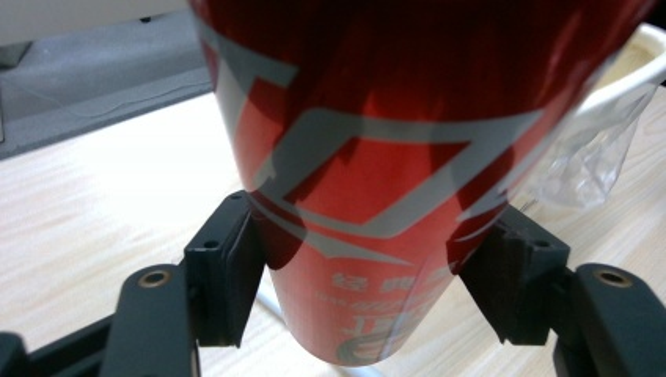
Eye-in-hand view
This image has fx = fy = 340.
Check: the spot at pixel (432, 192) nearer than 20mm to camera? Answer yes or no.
No
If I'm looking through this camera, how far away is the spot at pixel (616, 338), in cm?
4.8cm
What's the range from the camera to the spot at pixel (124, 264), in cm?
26.2cm
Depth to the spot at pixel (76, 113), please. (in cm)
141.8cm
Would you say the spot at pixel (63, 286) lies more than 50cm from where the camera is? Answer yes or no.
No
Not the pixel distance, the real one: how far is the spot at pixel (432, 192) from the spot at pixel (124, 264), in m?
0.282m
